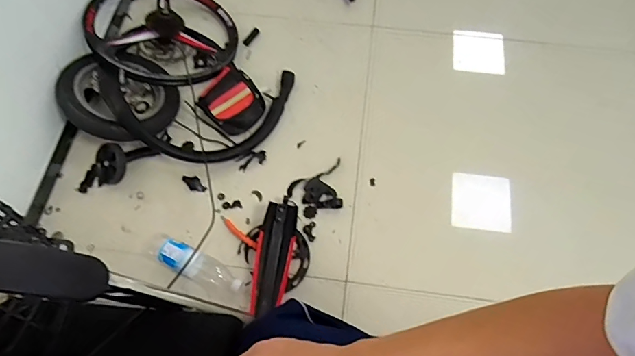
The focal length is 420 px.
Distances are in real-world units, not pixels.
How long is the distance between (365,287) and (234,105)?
57.6 centimetres

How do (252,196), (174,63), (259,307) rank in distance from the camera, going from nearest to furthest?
1. (259,307)
2. (252,196)
3. (174,63)

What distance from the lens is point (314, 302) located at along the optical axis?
0.987m

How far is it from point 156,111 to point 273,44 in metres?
0.404

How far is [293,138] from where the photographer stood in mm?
1165

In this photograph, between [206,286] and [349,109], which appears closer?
[206,286]

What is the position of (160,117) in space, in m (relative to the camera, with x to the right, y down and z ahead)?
(-0.424, -0.164, 1.141)

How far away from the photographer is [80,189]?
1.104 meters

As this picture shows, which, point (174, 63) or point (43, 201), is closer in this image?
point (43, 201)

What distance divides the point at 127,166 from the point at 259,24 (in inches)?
22.80

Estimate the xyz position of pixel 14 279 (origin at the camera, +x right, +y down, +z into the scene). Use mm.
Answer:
(-270, 91, 377)

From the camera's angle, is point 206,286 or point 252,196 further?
point 252,196

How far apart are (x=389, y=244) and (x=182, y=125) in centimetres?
64.6

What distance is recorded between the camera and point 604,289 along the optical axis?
340 mm

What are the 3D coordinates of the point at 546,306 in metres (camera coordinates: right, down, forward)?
(0.185, 0.104, 0.343)

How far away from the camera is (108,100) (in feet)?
3.436

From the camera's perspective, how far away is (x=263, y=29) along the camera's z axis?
4.255ft

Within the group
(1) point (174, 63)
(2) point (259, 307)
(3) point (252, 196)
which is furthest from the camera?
(1) point (174, 63)

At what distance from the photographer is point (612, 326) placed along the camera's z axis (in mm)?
304

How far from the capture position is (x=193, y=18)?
1.336 metres

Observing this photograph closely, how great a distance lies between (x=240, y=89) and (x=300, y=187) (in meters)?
0.325

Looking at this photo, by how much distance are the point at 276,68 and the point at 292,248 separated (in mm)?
563

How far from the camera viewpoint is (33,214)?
3.565 ft
